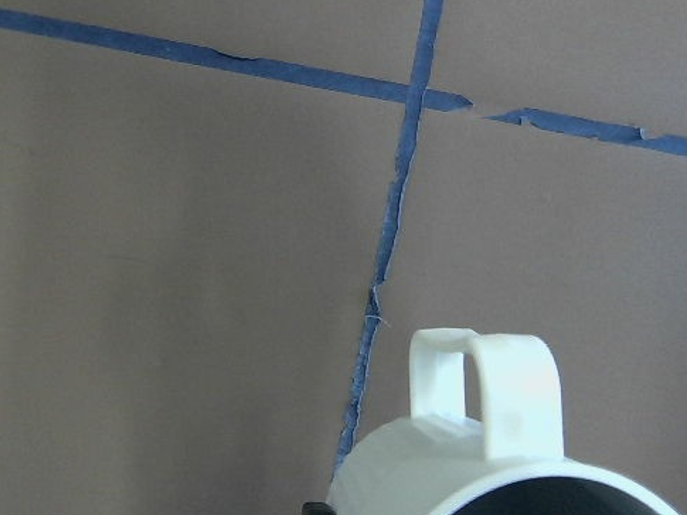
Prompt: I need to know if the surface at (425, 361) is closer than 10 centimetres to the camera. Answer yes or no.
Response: No.

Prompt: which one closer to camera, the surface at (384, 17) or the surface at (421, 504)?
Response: surface at (421, 504)

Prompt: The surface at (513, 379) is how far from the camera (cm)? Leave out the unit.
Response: 19.2

